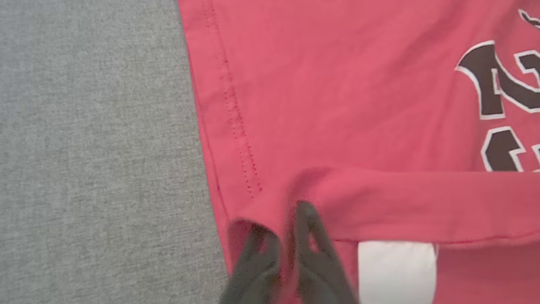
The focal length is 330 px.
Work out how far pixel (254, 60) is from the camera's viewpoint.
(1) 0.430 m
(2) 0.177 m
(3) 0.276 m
(2)
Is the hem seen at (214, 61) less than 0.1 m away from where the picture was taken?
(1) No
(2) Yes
(1)
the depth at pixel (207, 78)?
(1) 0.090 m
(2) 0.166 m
(2)
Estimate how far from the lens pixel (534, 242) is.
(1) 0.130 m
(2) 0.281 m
(1)
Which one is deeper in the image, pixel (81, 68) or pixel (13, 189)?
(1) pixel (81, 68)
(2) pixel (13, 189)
(1)
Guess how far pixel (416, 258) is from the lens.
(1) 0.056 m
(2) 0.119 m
(2)
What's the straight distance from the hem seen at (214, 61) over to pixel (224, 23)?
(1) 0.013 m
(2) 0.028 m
(2)
